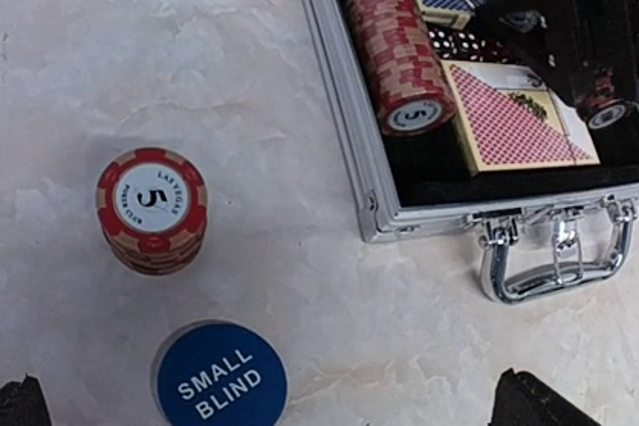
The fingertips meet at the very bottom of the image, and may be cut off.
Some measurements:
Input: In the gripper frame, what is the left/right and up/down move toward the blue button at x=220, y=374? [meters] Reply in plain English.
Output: In the gripper frame, pointing the fingers straight at the blue button at x=220, y=374 calls for a shift of 0.016m to the left and 0.073m down.
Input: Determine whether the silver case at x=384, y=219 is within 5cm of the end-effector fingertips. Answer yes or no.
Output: no
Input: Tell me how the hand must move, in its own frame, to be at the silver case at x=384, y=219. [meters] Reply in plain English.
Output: The fingertips will meet the silver case at x=384, y=219 after a gripper-frame move of 0.049m to the right, 0.033m down and 0.117m forward.
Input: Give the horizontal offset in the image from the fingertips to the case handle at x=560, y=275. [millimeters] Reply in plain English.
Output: The lateral move that lines the hand up with the case handle at x=560, y=275 is 146mm to the right.
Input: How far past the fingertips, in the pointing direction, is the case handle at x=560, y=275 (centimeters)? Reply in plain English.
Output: The approach depth from the fingertips to the case handle at x=560, y=275 is about 11.8cm.
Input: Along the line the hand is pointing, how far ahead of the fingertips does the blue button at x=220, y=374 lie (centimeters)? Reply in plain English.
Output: The approach depth from the fingertips to the blue button at x=220, y=374 is about 7.1cm.
